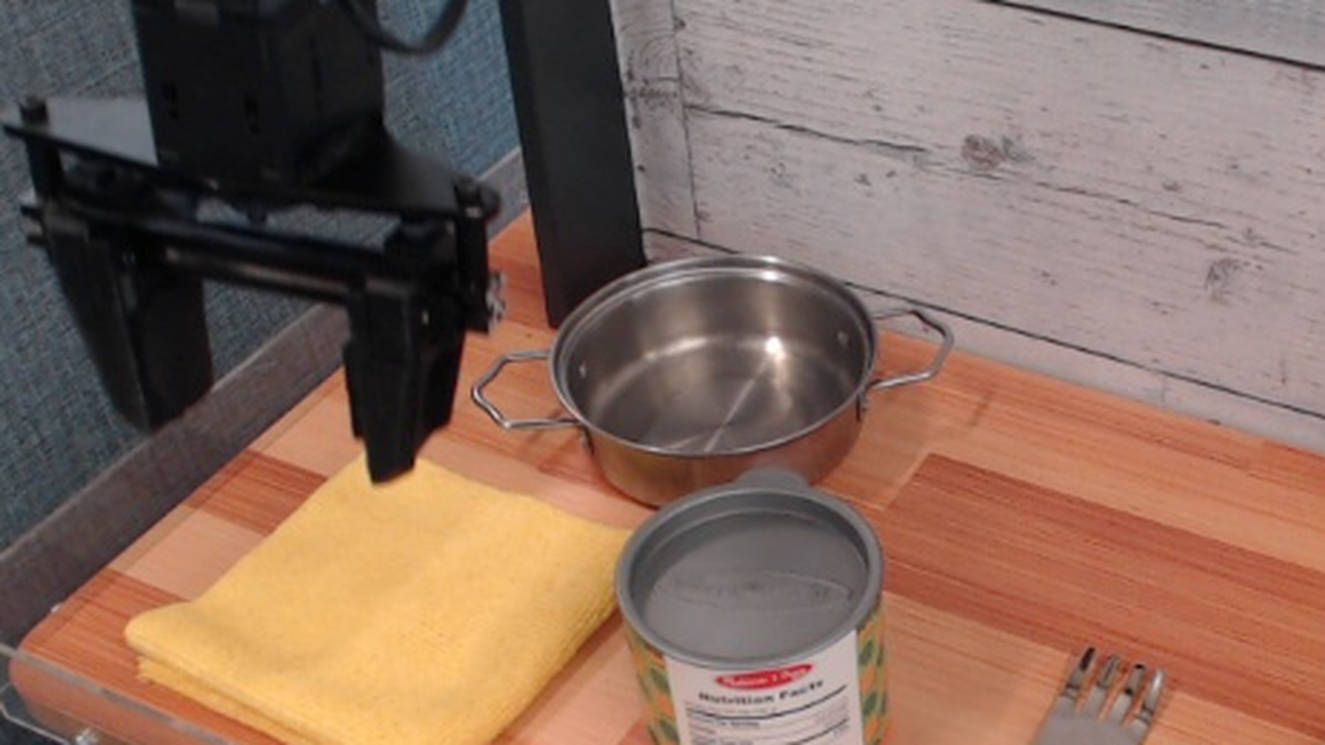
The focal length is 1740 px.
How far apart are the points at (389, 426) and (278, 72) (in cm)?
7.4
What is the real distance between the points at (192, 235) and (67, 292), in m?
0.029
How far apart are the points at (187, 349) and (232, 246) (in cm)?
4.2
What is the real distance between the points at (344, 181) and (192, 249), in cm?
4.0
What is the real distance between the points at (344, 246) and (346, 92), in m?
0.031
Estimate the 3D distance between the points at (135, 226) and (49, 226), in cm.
1.6
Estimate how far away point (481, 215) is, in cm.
33.9
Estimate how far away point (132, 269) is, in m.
0.355
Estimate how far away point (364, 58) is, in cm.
35.5
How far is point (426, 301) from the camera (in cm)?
34.9
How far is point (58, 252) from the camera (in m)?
0.352
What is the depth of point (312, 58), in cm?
33.4
